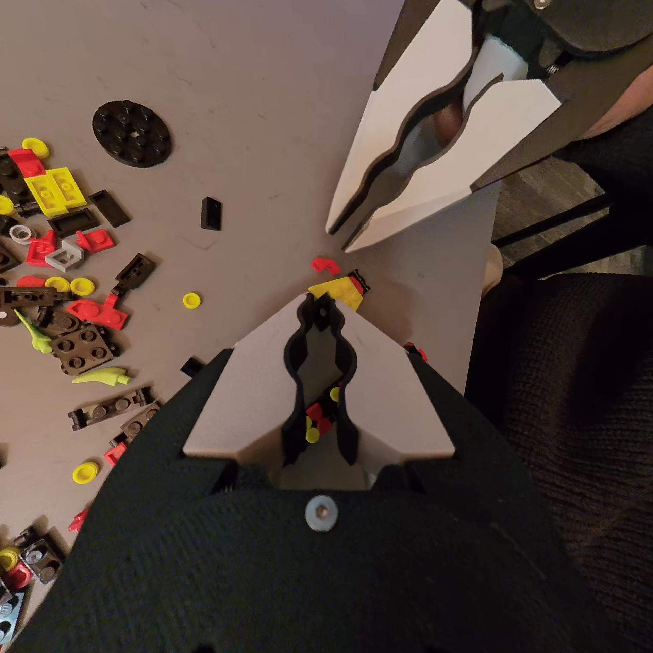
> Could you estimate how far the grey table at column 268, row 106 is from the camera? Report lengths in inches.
6.6
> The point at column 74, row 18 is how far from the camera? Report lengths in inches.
5.2
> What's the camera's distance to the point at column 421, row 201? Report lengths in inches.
5.0
